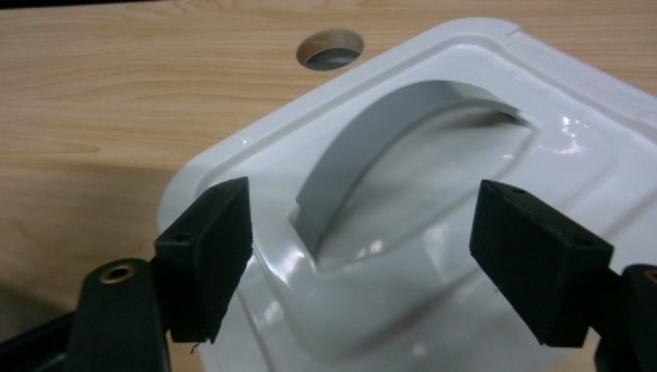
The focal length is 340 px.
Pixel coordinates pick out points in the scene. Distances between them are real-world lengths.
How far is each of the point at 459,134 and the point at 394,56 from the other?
0.073 m

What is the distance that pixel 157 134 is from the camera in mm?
224

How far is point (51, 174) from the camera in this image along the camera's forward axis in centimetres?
22.0

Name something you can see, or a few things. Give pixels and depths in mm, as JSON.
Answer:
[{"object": "white lid", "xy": [434, 233], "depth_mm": 154}]

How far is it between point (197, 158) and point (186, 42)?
0.149 m

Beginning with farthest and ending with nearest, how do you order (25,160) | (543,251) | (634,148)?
1. (25,160)
2. (634,148)
3. (543,251)

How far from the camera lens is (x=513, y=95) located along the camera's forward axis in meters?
0.191

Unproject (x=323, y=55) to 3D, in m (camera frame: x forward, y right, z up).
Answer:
(0.260, -0.004, 0.101)

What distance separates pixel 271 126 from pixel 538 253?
0.505ft

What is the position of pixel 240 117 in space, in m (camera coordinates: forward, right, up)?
(0.220, -0.057, 0.045)

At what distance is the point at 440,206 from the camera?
0.527 feet

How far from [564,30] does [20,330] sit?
0.347m

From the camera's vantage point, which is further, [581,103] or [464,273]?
[581,103]

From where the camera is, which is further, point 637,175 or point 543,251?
point 637,175

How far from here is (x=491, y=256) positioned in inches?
3.64

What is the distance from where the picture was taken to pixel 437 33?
8.61 inches

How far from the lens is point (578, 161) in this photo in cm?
16.1

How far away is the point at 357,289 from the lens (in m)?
0.146
